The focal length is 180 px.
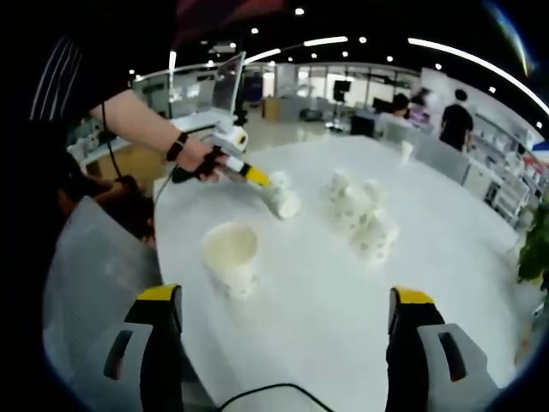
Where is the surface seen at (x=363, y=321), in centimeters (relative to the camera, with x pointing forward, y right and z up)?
(19.9, 11.0, -15.6)

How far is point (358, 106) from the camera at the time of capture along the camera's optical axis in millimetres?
4398

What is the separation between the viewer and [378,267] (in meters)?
0.275

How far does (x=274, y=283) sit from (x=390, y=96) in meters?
5.755

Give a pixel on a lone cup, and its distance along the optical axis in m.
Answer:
(406,152), 0.736 m

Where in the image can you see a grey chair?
[81, 283]

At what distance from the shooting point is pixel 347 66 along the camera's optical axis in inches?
160.34

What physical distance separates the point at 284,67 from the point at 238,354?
20.625 ft

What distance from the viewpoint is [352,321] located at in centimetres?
20.1

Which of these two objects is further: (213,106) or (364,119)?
(364,119)

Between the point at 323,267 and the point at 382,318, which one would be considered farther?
the point at 323,267

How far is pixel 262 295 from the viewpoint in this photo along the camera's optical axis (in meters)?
0.236

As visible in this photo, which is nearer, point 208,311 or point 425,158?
point 208,311

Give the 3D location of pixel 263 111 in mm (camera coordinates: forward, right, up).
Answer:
(4712, -580, 2833)

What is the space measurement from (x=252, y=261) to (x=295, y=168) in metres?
0.433

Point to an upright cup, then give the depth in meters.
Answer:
(229, 257), 0.207 meters

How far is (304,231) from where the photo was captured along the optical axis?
34.6 centimetres

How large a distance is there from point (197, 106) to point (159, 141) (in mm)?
5831

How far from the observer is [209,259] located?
186mm

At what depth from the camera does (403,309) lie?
70 millimetres
